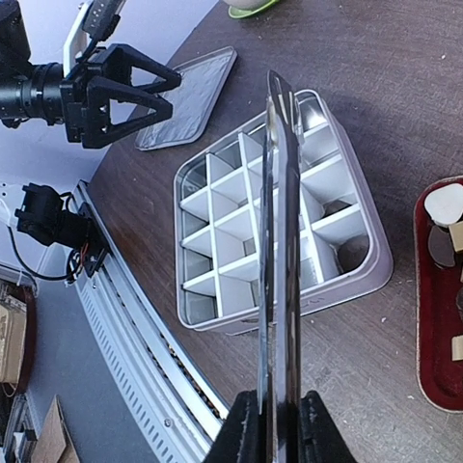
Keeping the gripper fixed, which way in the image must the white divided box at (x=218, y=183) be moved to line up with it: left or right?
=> right
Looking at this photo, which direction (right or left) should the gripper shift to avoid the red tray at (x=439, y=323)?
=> left
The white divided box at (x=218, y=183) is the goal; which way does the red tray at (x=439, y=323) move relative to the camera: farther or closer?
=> farther
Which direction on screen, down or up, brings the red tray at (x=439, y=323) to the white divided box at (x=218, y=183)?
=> up
